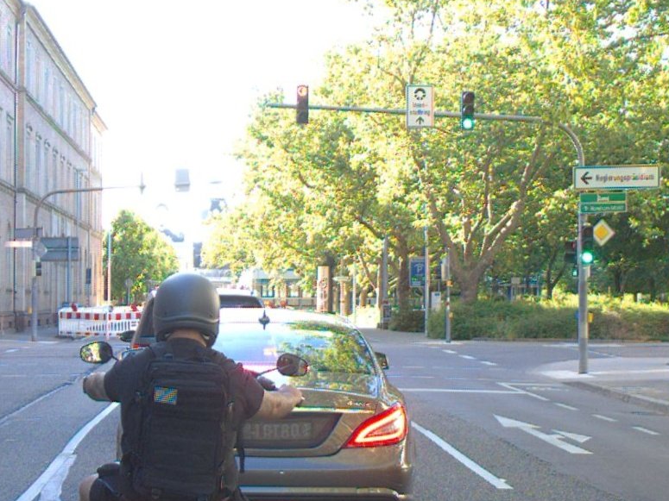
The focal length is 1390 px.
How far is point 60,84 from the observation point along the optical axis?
244ft

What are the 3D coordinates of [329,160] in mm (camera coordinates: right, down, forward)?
(-284, -4329, 71233)

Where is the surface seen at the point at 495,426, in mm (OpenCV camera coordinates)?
(2004, 2091, 17426)

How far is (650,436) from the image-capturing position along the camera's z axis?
16.7 m

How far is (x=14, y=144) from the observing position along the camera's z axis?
59246mm

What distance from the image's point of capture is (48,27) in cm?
6398

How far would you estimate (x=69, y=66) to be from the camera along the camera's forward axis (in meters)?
74.6

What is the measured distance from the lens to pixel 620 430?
57.2ft

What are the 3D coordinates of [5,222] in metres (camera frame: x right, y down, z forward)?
(-13.59, -1.10, 56.99)

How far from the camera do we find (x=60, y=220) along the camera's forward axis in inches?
2877

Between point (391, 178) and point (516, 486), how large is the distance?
47506 millimetres

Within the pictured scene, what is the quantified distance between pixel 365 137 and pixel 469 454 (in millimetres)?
45859

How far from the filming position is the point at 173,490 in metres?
4.78

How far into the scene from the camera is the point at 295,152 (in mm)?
74877
